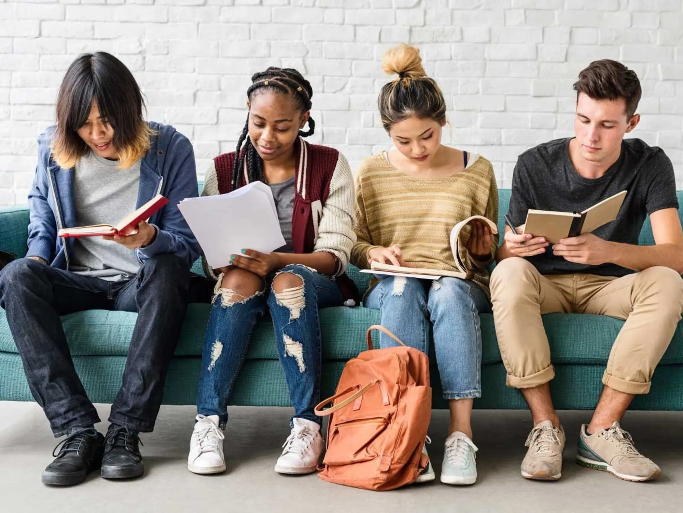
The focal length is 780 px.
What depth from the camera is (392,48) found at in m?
2.32

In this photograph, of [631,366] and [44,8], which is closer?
[631,366]

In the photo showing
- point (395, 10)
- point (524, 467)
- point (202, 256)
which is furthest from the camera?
point (395, 10)

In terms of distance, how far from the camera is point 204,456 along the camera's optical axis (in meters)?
1.88

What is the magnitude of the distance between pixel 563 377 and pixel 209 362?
2.99 feet

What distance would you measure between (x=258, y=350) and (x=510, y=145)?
1601 mm

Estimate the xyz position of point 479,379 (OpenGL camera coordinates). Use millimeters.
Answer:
(342, -305, -1929)

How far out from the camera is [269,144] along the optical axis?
7.05ft

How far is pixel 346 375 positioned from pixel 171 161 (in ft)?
2.65

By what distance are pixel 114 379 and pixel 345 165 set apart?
2.89 feet

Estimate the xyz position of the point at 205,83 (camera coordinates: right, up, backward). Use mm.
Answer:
(-546, 696, -3121)

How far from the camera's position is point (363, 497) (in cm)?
175

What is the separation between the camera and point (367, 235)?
2.34 metres

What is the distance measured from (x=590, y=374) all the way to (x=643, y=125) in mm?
1523

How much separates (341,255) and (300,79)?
0.52 meters

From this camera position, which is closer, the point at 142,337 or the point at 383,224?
the point at 142,337

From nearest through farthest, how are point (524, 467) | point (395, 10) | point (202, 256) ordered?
point (524, 467)
point (202, 256)
point (395, 10)

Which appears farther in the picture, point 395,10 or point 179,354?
point 395,10

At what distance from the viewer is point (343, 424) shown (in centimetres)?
185

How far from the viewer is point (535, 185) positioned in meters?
2.19

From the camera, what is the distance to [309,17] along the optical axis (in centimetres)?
311

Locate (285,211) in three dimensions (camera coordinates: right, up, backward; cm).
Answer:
(-16, 13, -224)

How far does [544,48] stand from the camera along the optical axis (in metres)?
3.11
